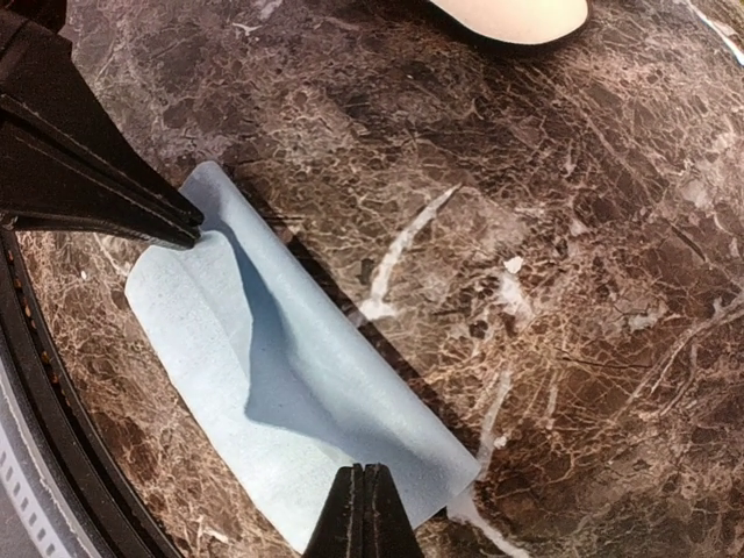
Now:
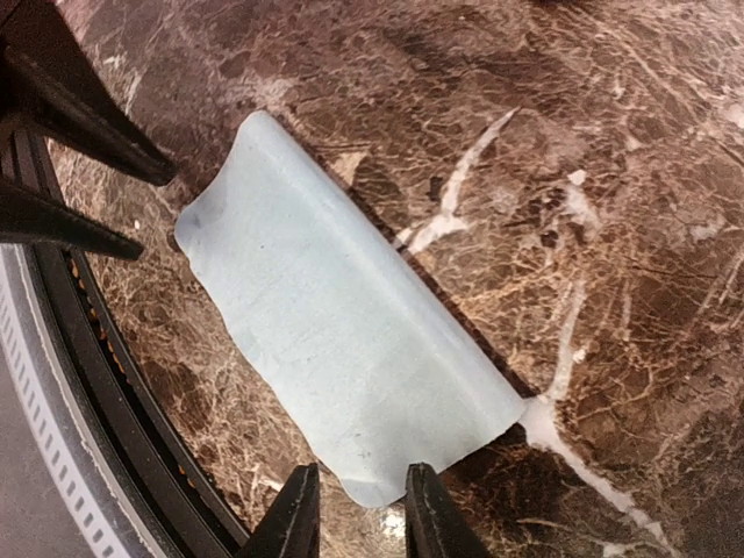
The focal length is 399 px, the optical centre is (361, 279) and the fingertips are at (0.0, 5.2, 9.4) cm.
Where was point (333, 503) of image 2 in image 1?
[270, 556]
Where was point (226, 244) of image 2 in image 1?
[174, 308]
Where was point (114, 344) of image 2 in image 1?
[66, 390]
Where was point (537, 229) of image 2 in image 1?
[467, 319]
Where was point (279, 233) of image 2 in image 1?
[231, 302]
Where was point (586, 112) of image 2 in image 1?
[531, 191]
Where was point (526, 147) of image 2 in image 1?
[463, 230]
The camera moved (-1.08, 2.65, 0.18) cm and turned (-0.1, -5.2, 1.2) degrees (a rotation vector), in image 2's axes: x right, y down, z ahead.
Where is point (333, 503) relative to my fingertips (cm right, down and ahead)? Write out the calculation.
In image 1: (270, 556)
Lens distortion: too large to triangulate
Estimated depth ≈ 12.4 cm
Right of the camera ≈ -1.0 cm
Down from the camera ≈ 7.8 cm
Offset = (right, down, depth) − fingertips = (-1.0, 7.8, 12.4) − (0.0, 5.2, 9.4) = (-1.0, 2.6, 3.0) cm
Between the fingers? no
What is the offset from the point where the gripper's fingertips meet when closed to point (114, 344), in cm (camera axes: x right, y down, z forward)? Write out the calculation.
In image 1: (66, 390)
Lens distortion: too large to triangulate
Estimated depth ≈ 16.7 cm
Right of the camera ≈ -12.0 cm
Down from the camera ≈ 3.2 cm
Offset = (right, down, depth) − fingertips = (-12.0, 3.2, 16.7) − (0.0, 5.2, 9.4) = (-12.0, -2.0, 7.3) cm
Between the fingers? no
